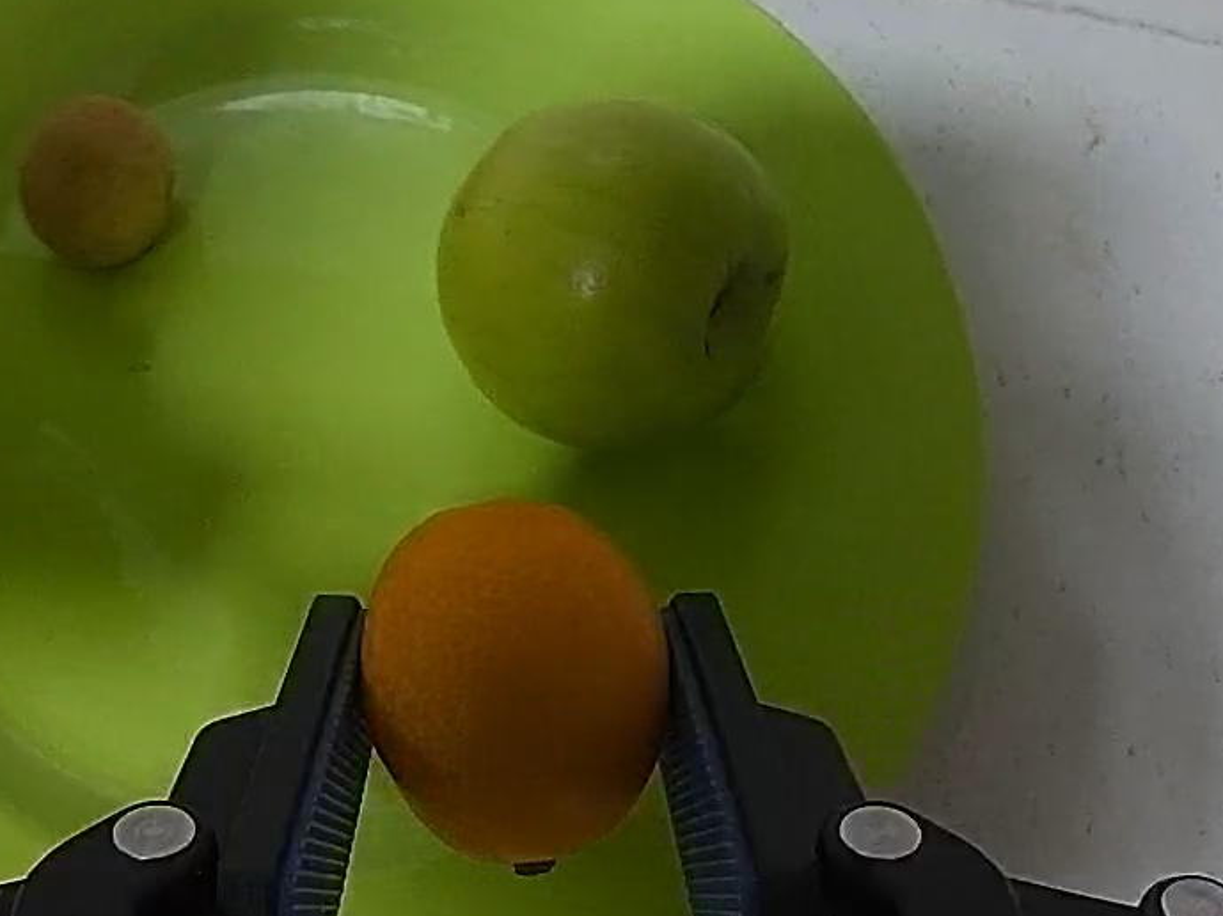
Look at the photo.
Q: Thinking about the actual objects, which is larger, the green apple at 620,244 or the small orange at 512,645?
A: the green apple
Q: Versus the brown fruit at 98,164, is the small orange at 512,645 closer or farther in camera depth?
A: closer
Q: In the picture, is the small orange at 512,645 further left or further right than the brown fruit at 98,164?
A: right
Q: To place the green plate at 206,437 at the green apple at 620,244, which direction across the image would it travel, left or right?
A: right
